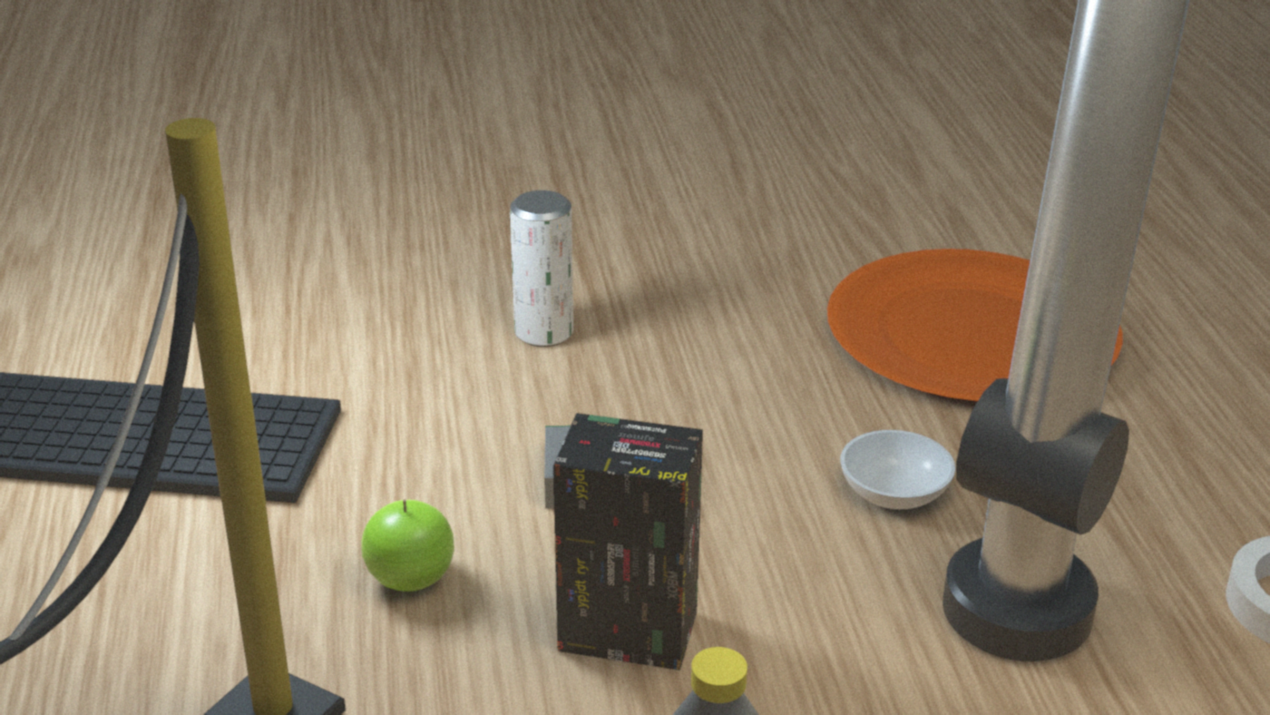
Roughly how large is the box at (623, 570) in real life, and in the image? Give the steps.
Actual size ≈ 17.3 cm
Edge pixels: (621, 660), (628, 419)
Size in pixels = sqrt((628 - 621)^2 + (660 - 419)^2) = 241 px
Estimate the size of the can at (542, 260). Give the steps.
Actual size ≈ 14.0 cm
Edge pixels: (540, 190), (545, 346)
Size in pixels = sqrt((545 - 540)^2 + (346 - 190)^2) = 156 px
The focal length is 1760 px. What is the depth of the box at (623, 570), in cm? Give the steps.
Distance = focal length * actual size / size in pixels = 1760 * 17.3 / 241 = 126.3 cm
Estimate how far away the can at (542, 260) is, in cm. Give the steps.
Distance = focal length * actual size / size in pixels = 1760 * 14.0 / 156 = 157.9 cm
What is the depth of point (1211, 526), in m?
1.357
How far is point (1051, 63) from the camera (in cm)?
211.2
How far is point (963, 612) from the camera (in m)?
1.231
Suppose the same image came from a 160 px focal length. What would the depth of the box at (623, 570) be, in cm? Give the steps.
Distance = focal length * actual size / size in pixels = 160 * 17.3 / 241 = 11.5 cm
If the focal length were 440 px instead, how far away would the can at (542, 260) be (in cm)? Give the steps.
Distance = focal length * actual size / size in pixels = 440 * 14.0 / 156 = 39.5 cm
